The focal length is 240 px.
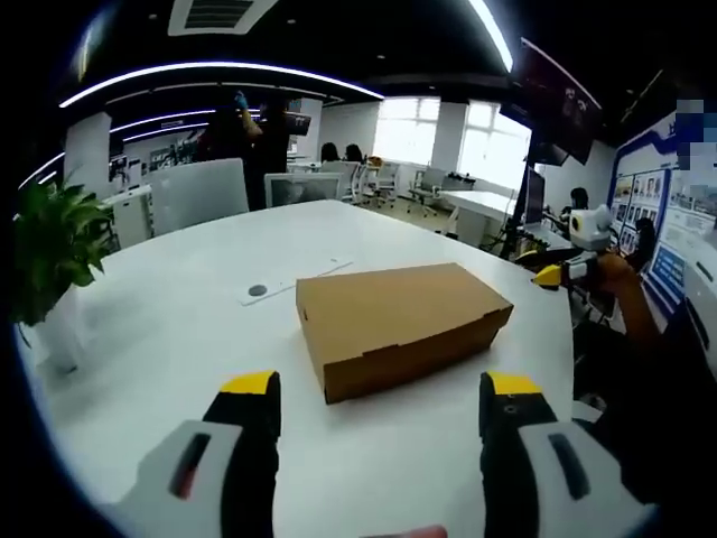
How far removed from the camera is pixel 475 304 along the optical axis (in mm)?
326

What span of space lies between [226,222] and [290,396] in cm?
74.8

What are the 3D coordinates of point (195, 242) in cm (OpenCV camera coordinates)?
(-55.8, -8.9, 57.2)

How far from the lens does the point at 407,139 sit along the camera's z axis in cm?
521.7

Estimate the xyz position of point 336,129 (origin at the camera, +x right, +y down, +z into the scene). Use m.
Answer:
(-1.125, -4.169, 5.961)

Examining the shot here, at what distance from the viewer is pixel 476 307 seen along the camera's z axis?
31.9 centimetres

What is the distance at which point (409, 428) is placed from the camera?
237 mm

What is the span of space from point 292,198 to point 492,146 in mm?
4850

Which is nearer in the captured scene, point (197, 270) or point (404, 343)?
point (404, 343)

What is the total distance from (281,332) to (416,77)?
5414 mm

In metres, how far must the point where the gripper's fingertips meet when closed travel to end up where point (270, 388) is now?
0.06

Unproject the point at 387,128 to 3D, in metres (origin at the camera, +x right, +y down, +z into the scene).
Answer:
(0.320, -3.763, 5.381)

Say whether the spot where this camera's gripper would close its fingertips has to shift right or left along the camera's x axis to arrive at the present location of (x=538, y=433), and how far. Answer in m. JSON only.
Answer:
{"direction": "right", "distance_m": 0.054}

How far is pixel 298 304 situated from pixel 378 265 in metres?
0.32

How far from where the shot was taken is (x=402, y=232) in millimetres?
877

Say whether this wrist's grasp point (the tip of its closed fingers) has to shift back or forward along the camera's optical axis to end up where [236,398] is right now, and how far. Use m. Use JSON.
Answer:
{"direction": "back", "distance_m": 0.051}

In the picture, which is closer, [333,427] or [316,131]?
[333,427]

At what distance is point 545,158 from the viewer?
124.3cm

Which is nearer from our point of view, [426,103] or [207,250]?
[207,250]

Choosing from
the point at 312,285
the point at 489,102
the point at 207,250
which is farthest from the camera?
the point at 489,102

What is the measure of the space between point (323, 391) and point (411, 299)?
16.9 cm

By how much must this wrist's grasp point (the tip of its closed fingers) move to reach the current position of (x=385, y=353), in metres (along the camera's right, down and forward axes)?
(0.014, 0.038, 0.118)

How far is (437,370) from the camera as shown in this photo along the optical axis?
326 mm

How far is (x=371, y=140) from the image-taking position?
18.513 feet

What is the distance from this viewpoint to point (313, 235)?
722 mm

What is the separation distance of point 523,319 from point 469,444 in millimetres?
356

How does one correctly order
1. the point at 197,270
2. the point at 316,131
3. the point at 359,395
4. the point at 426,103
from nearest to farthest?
the point at 359,395
the point at 197,270
the point at 426,103
the point at 316,131
